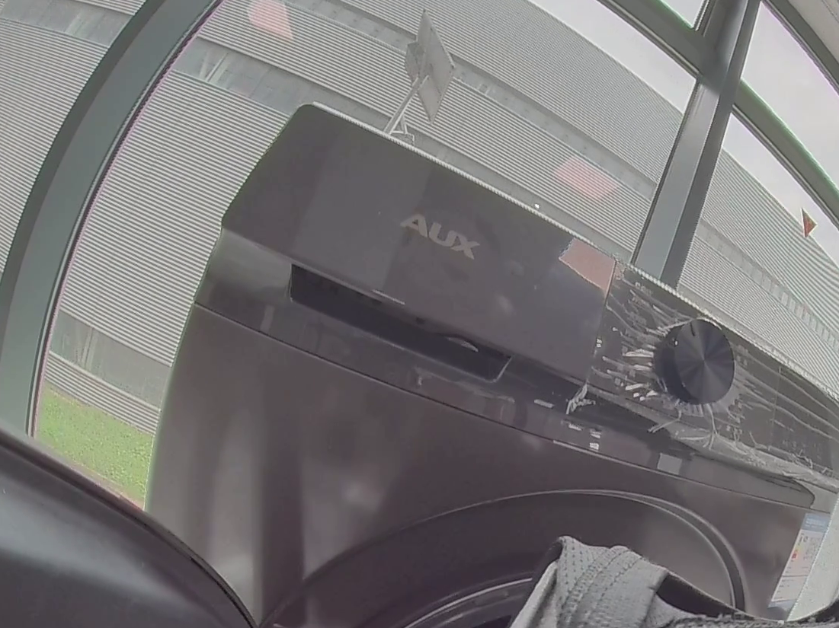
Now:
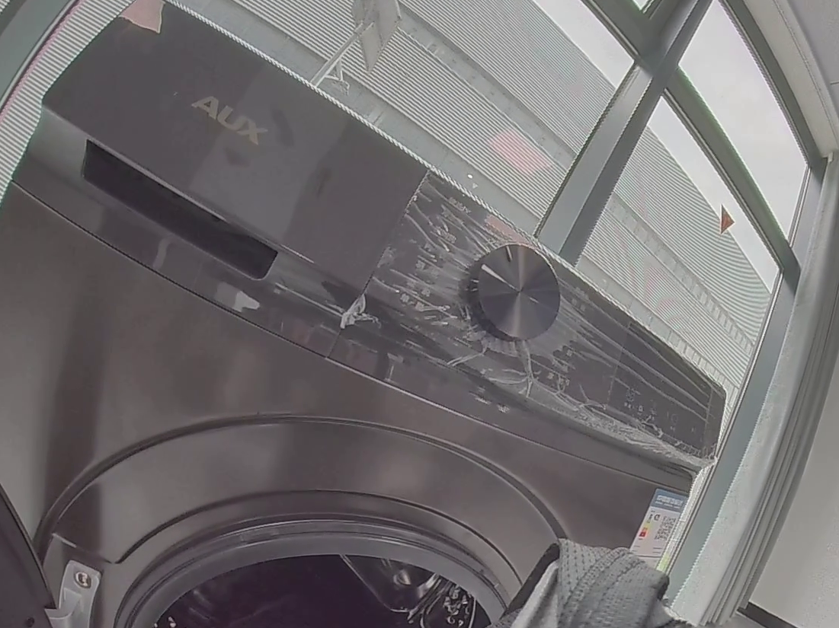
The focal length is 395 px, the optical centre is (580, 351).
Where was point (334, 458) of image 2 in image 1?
[556, 525]
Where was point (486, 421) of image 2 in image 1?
[679, 475]
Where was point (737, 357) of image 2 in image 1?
[835, 363]
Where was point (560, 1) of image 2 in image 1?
[616, 34]
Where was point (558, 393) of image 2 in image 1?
[735, 443]
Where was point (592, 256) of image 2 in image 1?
[687, 282]
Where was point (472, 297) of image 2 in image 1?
[668, 371]
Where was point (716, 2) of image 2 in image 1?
[763, 7]
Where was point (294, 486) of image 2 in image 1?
[520, 553]
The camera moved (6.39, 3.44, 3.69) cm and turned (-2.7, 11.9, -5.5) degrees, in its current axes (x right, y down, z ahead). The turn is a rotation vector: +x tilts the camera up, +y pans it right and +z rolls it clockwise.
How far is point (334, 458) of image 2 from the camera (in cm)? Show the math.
Match in image 1: (556, 525)
Lens distortion: too large to triangulate
Estimated depth: about 19.7 cm
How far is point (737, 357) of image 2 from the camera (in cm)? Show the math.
Match in image 1: (835, 363)
Lens distortion: too large to triangulate
Estimated depth: about 194.5 cm
